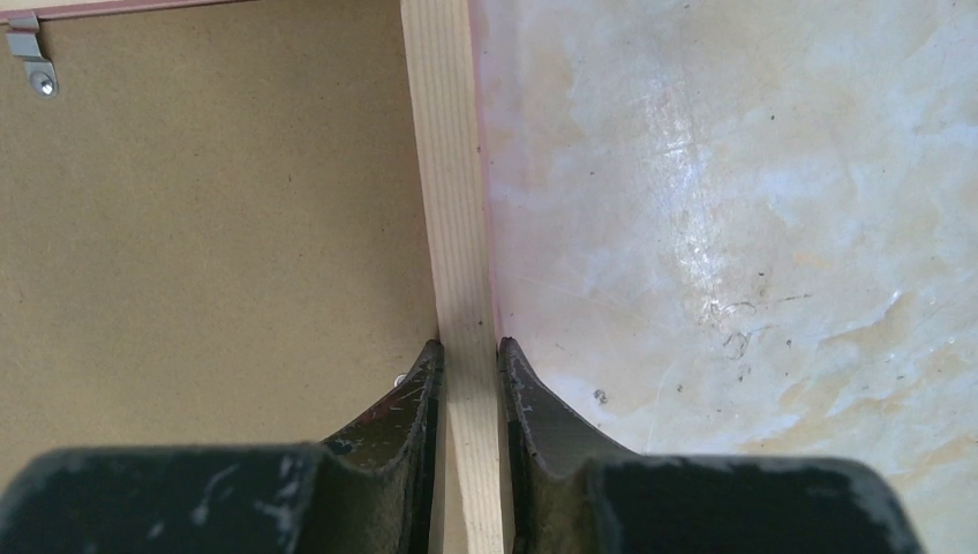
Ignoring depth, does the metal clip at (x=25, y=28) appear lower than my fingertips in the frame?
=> no
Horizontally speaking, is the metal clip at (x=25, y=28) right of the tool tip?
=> no
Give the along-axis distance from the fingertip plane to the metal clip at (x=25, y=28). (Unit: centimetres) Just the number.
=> 5.7
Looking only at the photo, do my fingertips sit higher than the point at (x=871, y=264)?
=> no
